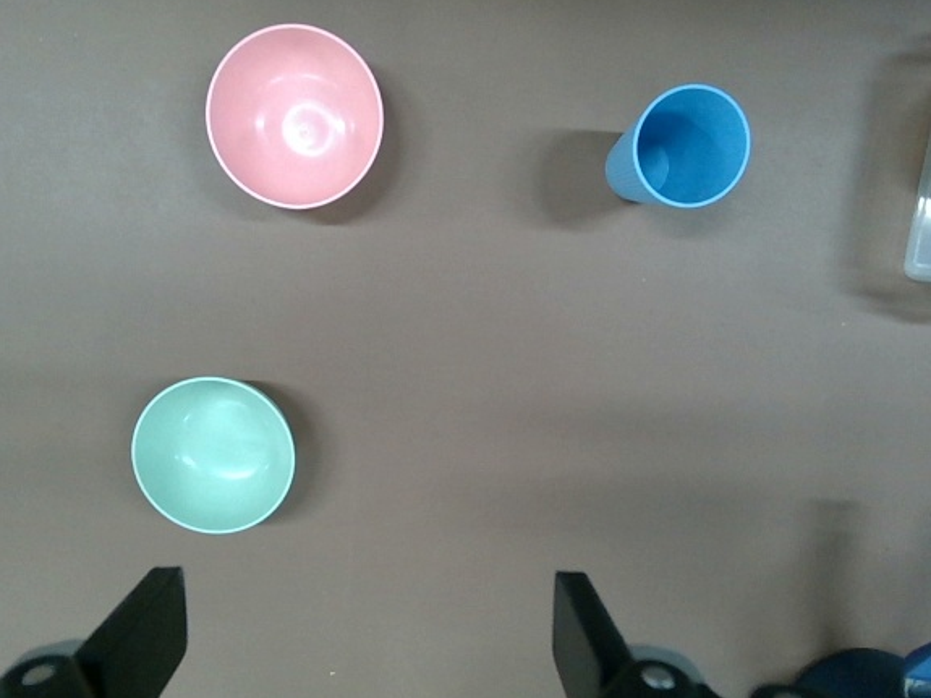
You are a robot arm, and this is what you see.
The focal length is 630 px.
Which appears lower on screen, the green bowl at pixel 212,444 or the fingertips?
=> The fingertips.
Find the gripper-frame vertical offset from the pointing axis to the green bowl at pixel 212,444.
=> Down 0.066 m.
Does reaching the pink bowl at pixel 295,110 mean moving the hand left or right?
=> Left.
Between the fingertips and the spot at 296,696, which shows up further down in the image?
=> The spot at 296,696.
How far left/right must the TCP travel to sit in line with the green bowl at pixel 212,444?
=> Left 0.171 m.
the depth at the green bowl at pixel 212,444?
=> 0.569 m.
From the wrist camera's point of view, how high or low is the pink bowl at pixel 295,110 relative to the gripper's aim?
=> Up 0.221 m.
